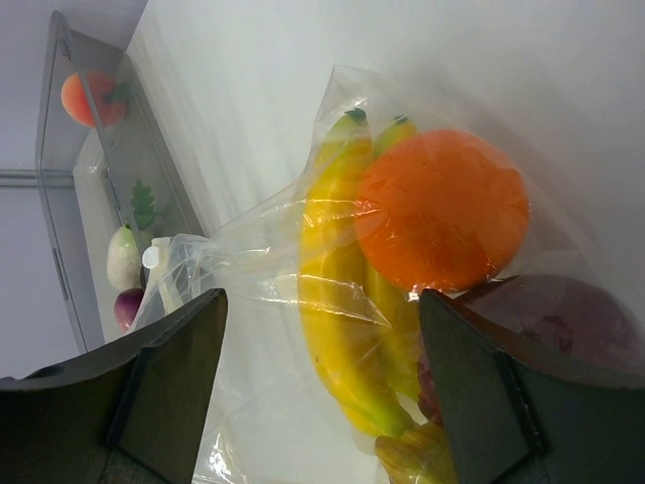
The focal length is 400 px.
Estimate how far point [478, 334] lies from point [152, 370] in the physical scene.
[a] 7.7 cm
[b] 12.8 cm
[a]
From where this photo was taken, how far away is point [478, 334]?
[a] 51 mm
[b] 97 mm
[b]
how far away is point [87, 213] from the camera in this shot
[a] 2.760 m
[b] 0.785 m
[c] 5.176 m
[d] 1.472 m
[b]
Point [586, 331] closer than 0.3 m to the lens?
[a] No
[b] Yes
[b]
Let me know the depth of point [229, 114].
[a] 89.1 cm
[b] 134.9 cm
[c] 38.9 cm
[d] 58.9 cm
[c]
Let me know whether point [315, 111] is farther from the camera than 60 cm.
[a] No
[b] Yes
[a]
